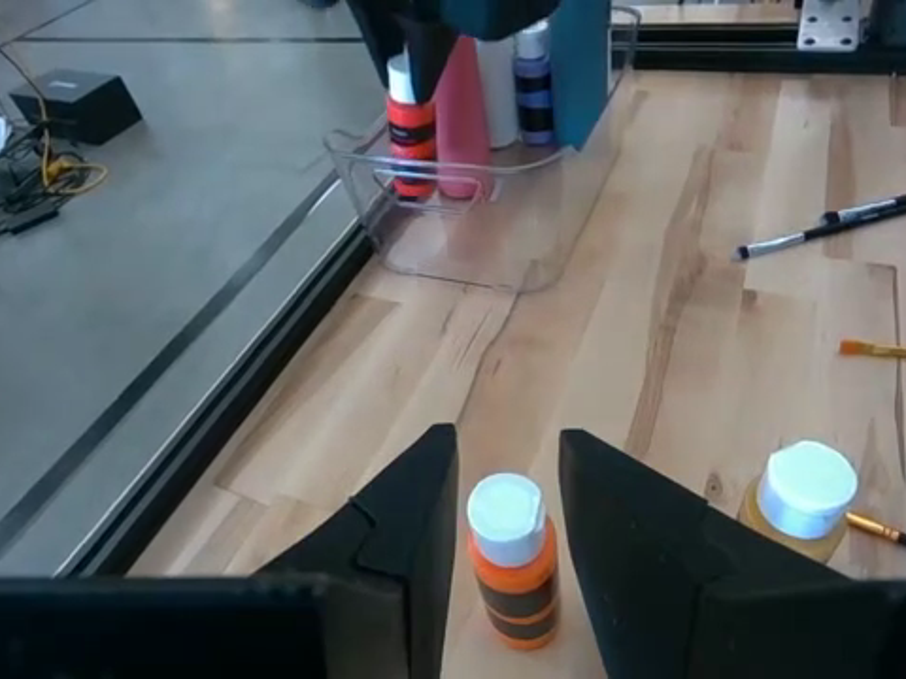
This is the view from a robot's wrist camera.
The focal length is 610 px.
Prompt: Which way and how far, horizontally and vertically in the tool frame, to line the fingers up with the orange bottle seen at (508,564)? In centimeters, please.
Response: The gripper should go 0.9 cm right and 9.3 cm down.

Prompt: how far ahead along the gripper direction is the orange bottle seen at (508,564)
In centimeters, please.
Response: 8.1 cm in the pointing direction.

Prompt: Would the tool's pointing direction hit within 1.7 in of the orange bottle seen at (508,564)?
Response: Nope.

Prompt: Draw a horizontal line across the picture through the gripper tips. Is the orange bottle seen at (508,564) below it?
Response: Yep.

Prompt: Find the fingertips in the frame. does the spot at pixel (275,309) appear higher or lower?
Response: The spot at pixel (275,309) is higher in the frame.

